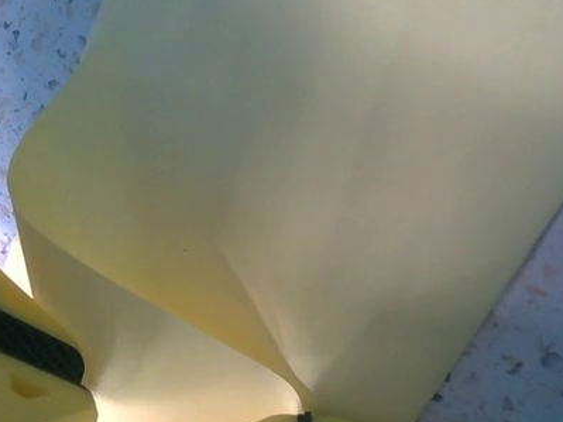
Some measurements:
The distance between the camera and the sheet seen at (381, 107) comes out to 90 mm.
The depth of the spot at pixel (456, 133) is 85 mm.
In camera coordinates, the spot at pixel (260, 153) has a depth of 100 mm.
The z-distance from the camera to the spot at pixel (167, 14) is 109 mm.
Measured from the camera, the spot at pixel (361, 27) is 92 mm away.
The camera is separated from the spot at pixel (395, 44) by 89 mm.
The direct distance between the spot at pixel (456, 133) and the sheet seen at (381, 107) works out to 13 mm.
